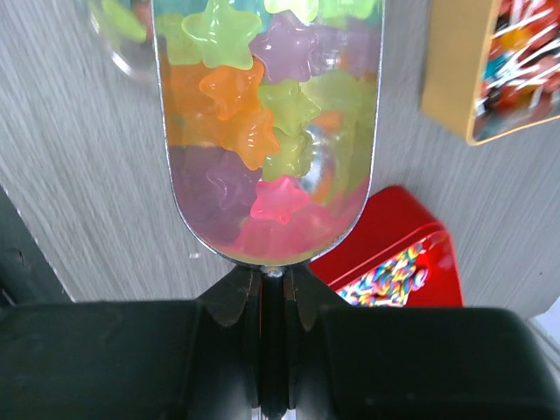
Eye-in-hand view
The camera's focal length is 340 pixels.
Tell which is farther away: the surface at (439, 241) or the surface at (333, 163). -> the surface at (439, 241)
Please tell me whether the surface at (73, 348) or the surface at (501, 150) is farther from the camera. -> the surface at (501, 150)
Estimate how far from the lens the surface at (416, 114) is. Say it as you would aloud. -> ten inches
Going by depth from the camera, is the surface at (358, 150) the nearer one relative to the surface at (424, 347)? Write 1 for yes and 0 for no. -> 0
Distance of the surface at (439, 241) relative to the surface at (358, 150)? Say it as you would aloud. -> nine inches
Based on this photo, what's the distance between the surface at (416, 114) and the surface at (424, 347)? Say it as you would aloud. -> ten inches
